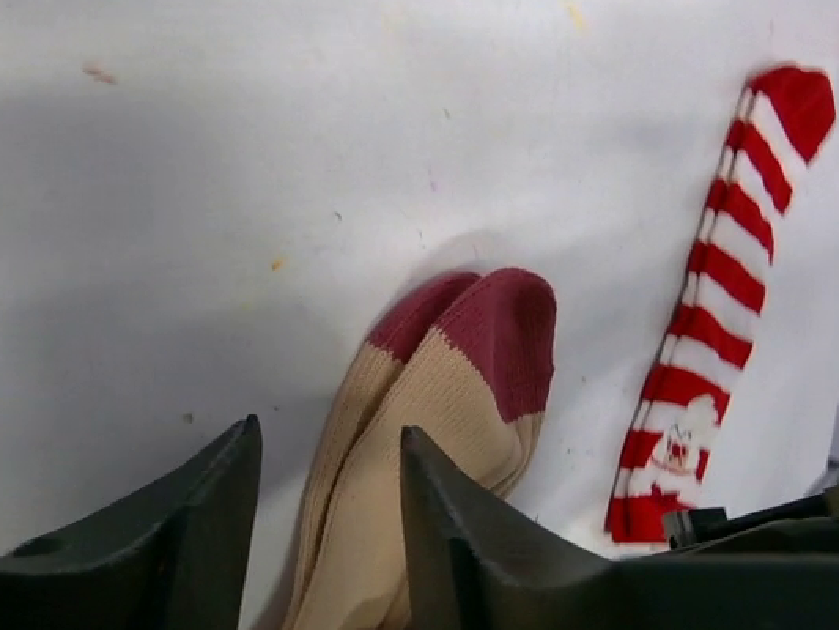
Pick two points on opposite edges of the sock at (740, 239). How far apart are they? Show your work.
True span ≈ 24.5 cm
Edges: (635, 541), (800, 70)
Apparent span = √((800 − 635)² + (541 − 70)²) = 499 px
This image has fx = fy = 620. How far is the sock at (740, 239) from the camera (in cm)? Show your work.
Depth = focal length × true span / apparent span = 620 × 24.5 / 499 = 30.4 cm
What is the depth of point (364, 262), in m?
0.17
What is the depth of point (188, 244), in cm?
13.9
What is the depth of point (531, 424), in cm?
21.0
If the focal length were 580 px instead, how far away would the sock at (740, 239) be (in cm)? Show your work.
Depth = focal length × true span / apparent span = 580 × 24.5 / 499 = 28.5 cm
